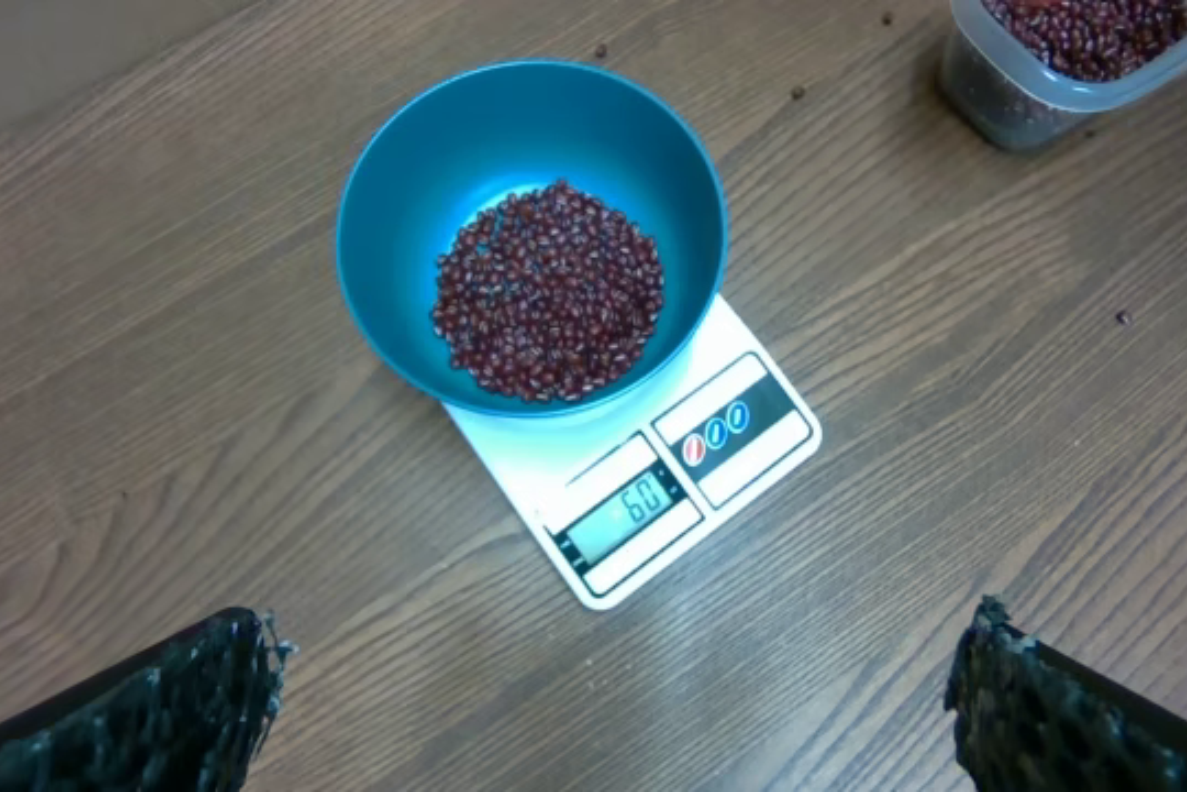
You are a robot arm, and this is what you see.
1. What is the distance between the camera and the white scale (cm)? Reply in plain English.
Along the camera's viewing axis, the white scale is 36.0 centimeters out.
2. how far is it the white scale at <629, 474> to the blue bowl at <533, 122>
[cm] Reply in plain English.
Going straight from the white scale at <629, 474> to the blue bowl at <533, 122> covers 18.0 centimeters.
3. Can I get the width of the blue bowl (cm)? Reply in plain English.
Edge to edge, the blue bowl spans 16.7 centimeters.
4. What's the distance to the blue bowl from the camera position (cm)? Reply in plain English.
The distance from the camera to the blue bowl is 35.0 centimeters.
